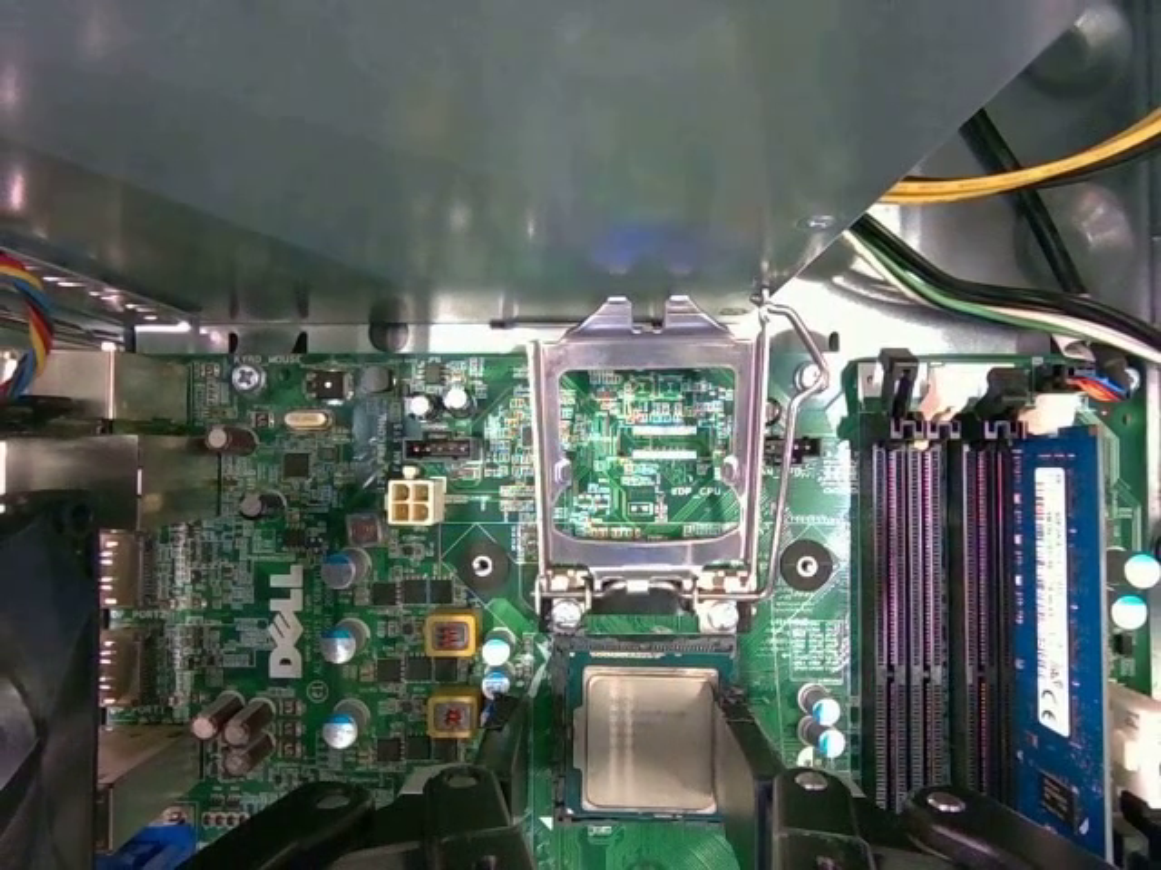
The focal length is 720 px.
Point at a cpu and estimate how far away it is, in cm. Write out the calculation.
Pixel: (648, 736)
Edges: (644, 814), (646, 667)
Apparent size = √((646 - 644)² + (814 - 667)²) = 147 px
Real size ≈ 3.3 cm
Depth = focal length × real size / apparent size = 720 × 3.3 / 147 = 16.2 cm
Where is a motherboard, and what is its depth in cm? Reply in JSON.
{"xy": [347, 455], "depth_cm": 17.0}
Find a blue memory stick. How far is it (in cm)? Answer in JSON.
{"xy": [1053, 635], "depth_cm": 14.5}
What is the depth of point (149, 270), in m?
0.129
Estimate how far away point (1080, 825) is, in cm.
13.8
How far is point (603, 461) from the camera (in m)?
0.169
